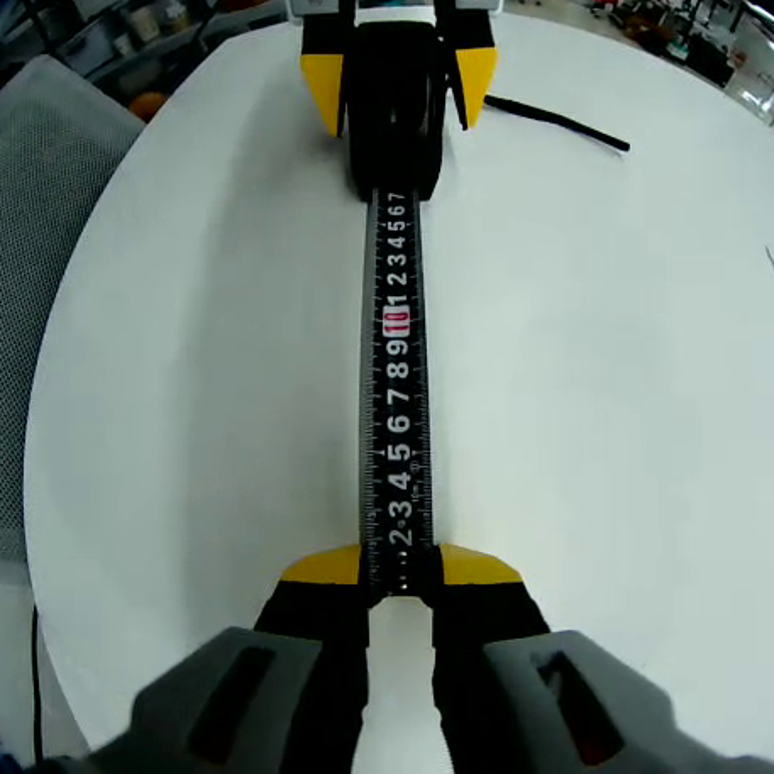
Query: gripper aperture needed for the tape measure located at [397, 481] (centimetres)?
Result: 2.3 cm
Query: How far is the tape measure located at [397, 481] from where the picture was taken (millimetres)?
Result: 117 mm
